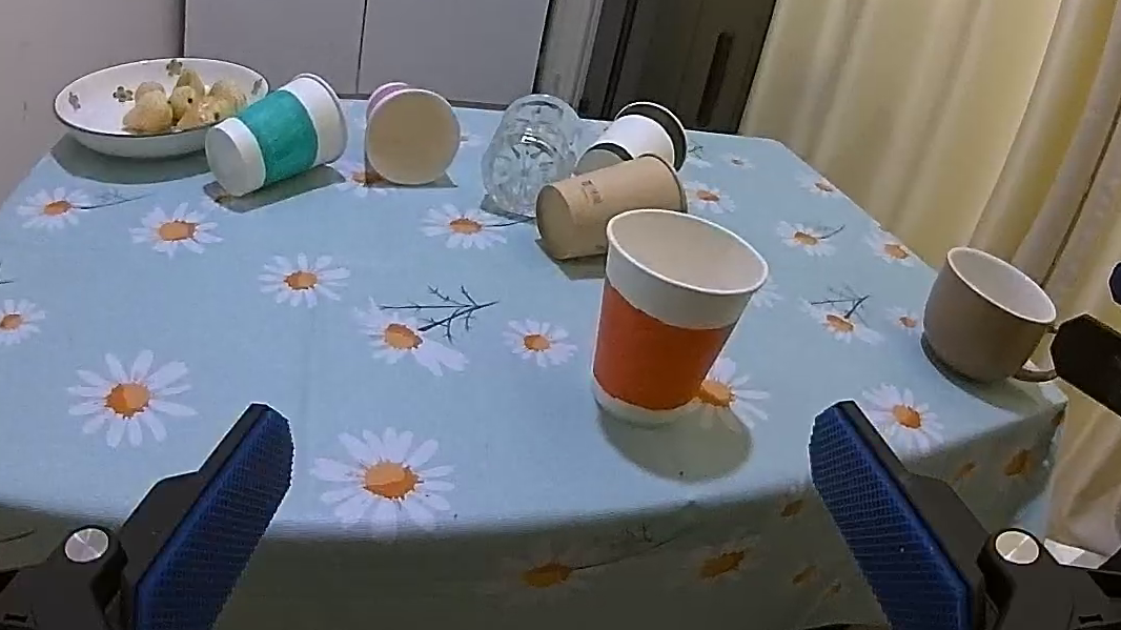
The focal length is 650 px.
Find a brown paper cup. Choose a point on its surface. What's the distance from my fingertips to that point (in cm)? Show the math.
Where the fingertips would meet: at (554, 399), depth ≈ 13.1 cm
Brown paper cup: at (572, 212), depth ≈ 42.0 cm
Ahead = object depth - fingertip depth = 42.0 - 13.1 = 28.9 cm
Right of the fingertips ≈ 1.1 cm
Down from the fingertips ≈ -4.6 cm
Distance = √(ahead² + right² + down²) = √(28.9² + 1.1² + (-4.6)²) = 29.3 cm
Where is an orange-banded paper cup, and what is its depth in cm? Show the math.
Location: (695, 264)
Opposite edges: (670, 421), (690, 215)
Apparent size = √((690 - 670)² + (421 - 215)²) = 207 px
Real size ≈ 10.6 cm
Depth = focal length × real size / apparent size = 650 × 10.6 / 207 = 33.3 cm
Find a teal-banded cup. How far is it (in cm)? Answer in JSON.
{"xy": [291, 131], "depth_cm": 43.7}
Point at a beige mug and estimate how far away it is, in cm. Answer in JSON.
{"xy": [986, 312], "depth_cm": 37.1}
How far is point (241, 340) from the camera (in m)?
0.311
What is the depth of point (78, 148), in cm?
44.0
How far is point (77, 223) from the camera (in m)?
0.358
